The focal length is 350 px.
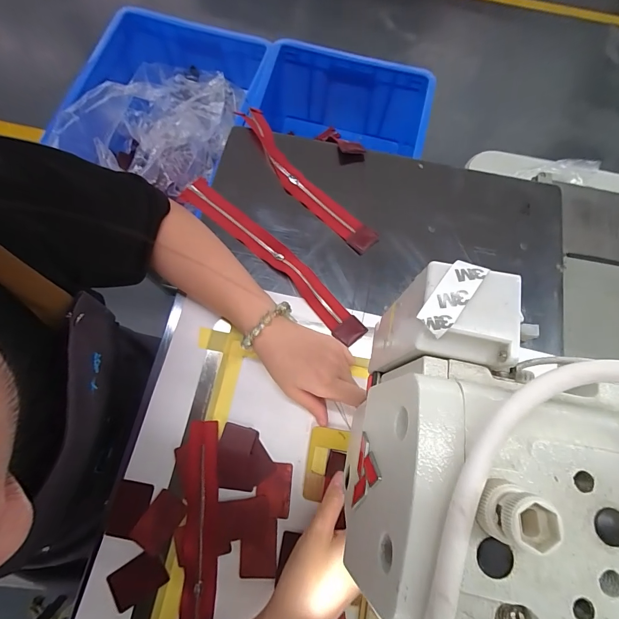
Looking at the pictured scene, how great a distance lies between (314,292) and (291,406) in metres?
0.133

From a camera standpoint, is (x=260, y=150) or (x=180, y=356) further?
(x=260, y=150)

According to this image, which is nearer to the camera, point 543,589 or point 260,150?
point 543,589

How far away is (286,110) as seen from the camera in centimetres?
91.9

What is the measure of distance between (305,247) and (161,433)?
0.267 meters

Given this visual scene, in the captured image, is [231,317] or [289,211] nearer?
[231,317]

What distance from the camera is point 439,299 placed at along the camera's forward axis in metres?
0.163

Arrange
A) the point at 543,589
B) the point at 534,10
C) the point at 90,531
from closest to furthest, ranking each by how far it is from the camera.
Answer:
the point at 543,589, the point at 90,531, the point at 534,10

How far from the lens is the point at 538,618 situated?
0.120m

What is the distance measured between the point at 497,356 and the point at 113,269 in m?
0.364

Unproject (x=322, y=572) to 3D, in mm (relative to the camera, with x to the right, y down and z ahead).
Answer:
(10, 206, 275)

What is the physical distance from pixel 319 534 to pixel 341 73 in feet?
2.930

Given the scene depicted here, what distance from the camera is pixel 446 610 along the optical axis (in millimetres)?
114

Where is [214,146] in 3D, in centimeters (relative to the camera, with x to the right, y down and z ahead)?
(-21.3, -36.7, 79.1)

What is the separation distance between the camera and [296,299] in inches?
16.51

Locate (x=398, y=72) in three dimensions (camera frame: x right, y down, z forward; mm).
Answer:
(196, -521, 774)

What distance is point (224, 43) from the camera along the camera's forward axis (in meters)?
0.817

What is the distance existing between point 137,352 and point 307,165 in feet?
1.222

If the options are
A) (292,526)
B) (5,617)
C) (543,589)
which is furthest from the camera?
(5,617)

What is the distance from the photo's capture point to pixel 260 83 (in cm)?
86.9

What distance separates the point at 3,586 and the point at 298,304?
1011 mm

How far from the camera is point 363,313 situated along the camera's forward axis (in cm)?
42.2

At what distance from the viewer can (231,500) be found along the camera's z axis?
35.8cm
